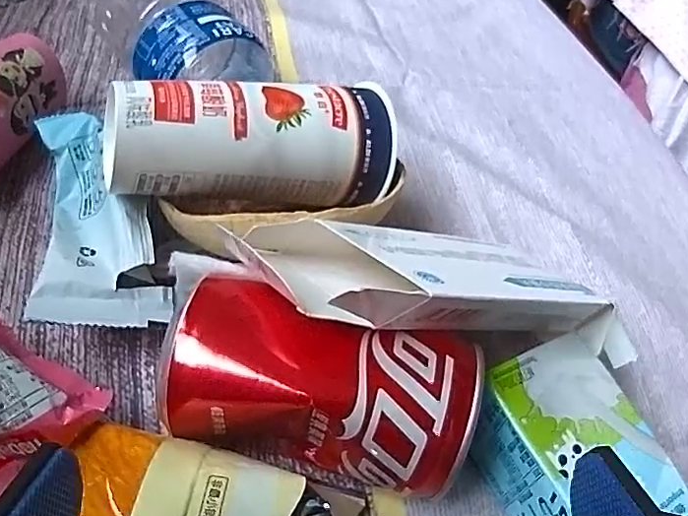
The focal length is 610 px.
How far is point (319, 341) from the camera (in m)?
0.173
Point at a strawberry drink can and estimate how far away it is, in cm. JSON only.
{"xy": [250, 139], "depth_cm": 21.4}
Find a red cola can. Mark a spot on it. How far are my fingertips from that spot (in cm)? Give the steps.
Where the fingertips would meet: at (320, 444), depth ≈ 13.1 cm
Red cola can: at (327, 399), depth ≈ 16.6 cm
Forward = object depth − fingertip depth = 16.6 − 13.1 = 3.5 cm
Right of the fingertips ≈ 0.2 cm
Down from the fingertips ≈ -0.4 cm
Straight-line distance = √(forward² + right² + down²) = √(3.5² + 0.2² + (-0.4)²) = 3.5 cm
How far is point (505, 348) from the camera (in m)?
0.204
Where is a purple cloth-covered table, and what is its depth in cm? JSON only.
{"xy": [535, 159], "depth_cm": 32.8}
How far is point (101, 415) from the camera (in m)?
0.187
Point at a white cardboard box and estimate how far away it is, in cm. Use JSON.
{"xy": [436, 276], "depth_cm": 17.4}
